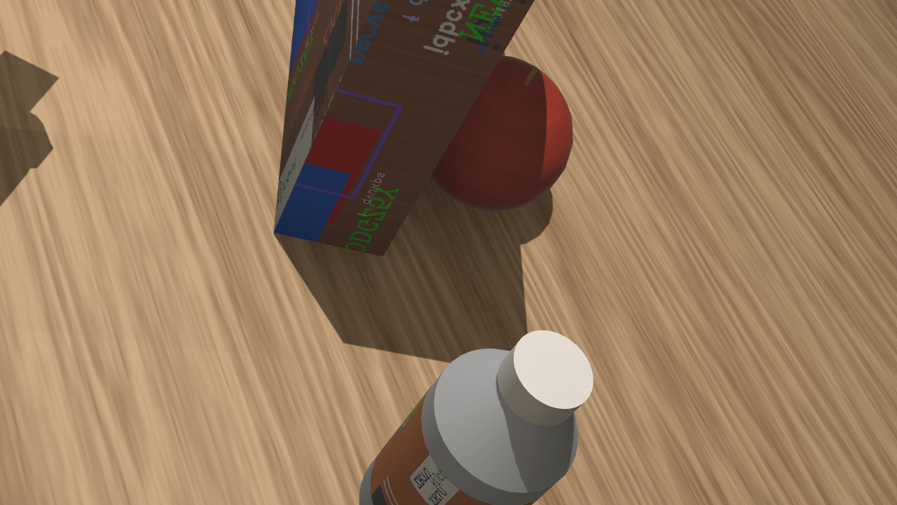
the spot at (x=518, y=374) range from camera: 345 mm
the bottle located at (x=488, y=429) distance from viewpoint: 357 mm
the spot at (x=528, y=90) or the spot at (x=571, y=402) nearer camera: the spot at (x=571, y=402)
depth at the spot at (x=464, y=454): 360 mm
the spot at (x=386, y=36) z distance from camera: 397 mm
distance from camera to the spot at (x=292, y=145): 495 mm
